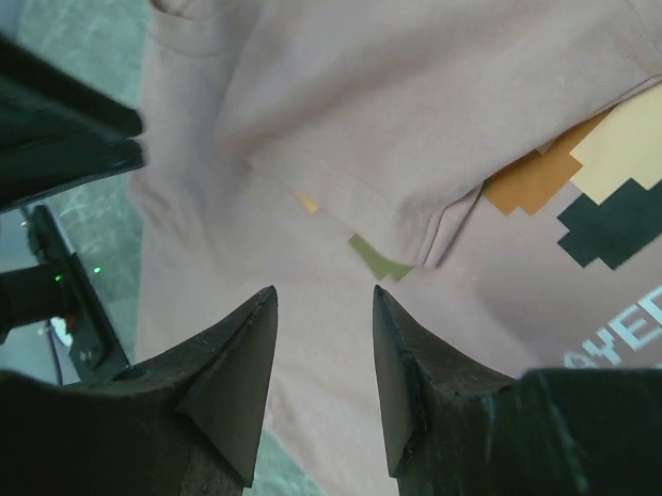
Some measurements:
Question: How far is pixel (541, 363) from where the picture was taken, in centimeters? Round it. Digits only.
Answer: 18

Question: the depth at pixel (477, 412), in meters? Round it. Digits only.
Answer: 0.04

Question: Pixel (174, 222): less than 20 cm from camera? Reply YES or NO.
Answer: NO.

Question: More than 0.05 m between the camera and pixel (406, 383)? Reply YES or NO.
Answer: YES.

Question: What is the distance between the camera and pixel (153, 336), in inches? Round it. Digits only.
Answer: 15

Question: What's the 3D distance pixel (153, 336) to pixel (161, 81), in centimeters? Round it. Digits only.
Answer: 23

